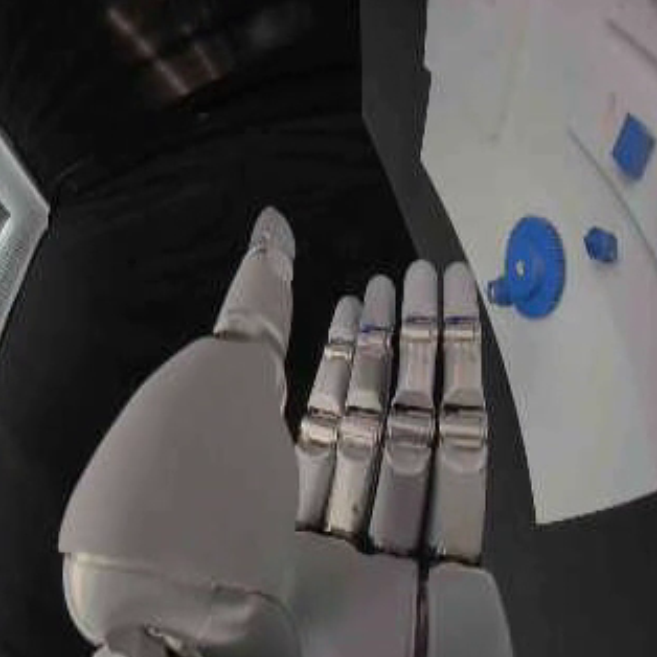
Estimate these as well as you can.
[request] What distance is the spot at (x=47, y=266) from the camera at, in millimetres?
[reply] roughly 962 millimetres
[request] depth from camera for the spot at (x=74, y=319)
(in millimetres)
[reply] roughly 809 millimetres
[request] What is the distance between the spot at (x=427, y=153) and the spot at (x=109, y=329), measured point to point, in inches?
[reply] roughly 38.6 inches
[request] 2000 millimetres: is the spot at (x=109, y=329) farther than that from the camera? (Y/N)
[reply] N
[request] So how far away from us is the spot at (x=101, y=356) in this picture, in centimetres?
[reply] roughly 73.6 centimetres
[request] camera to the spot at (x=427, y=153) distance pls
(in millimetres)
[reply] roughly 372 millimetres
